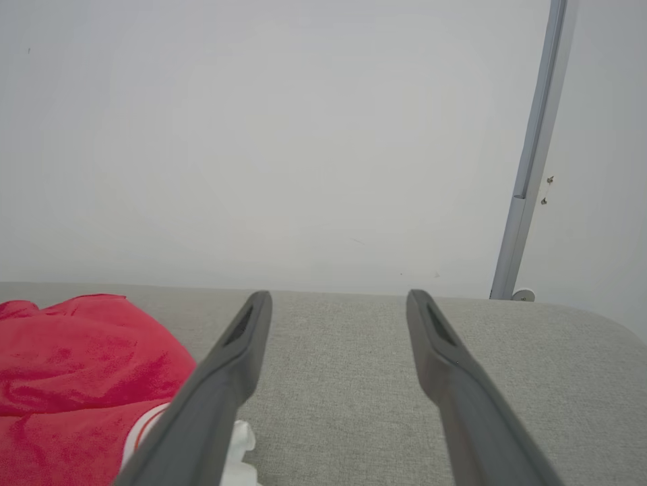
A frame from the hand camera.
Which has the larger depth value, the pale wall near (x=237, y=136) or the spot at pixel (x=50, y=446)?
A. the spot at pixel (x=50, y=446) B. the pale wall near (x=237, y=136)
B.
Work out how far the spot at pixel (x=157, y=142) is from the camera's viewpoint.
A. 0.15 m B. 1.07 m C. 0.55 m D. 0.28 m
C.
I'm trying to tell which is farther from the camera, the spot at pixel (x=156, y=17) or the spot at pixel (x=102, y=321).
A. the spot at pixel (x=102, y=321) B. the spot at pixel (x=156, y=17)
B.
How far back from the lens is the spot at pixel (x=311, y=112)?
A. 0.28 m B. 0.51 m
B.
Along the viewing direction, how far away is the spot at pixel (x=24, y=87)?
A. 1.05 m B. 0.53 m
B.
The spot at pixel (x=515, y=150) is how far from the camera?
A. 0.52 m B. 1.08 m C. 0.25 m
A.
